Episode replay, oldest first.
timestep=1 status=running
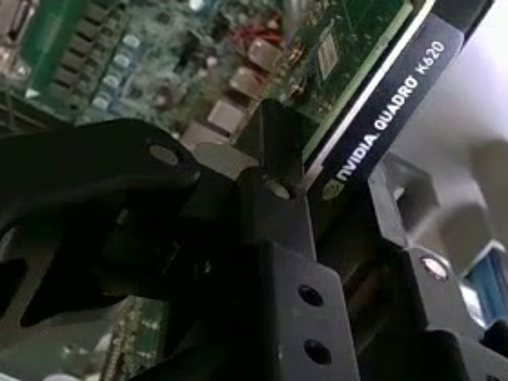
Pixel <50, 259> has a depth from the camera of 9.5 cm.
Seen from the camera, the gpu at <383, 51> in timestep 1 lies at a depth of 12.4 cm.
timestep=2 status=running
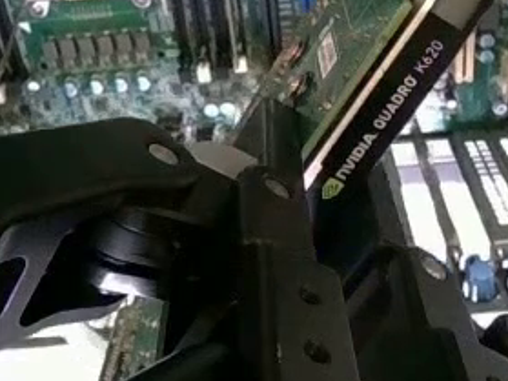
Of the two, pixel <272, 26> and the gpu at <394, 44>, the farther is pixel <272, 26>.
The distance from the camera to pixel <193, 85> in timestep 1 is 39.3 cm.
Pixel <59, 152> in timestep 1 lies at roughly 9.6 cm from the camera.
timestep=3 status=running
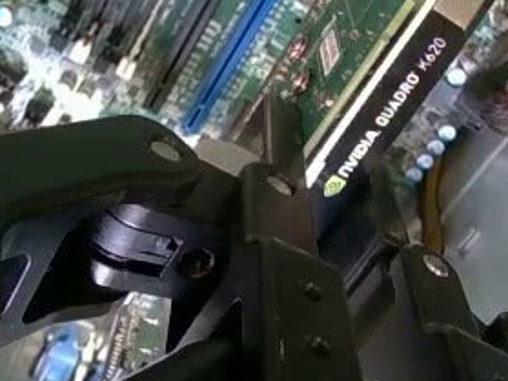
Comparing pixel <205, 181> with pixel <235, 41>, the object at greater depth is pixel <235, 41>.
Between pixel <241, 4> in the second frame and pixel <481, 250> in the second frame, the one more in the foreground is pixel <481, 250> in the second frame.
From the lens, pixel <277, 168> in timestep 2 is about 13.0 cm away.
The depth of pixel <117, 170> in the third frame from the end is 9.8 cm.
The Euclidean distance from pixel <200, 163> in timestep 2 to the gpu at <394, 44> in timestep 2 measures 4.1 cm.
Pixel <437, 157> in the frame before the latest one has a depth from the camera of 39.6 cm.
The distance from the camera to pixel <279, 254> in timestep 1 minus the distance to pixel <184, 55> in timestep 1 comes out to -28.8 cm.
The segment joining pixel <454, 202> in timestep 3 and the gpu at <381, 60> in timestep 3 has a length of 22.4 cm.
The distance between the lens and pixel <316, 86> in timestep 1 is 14.1 cm.
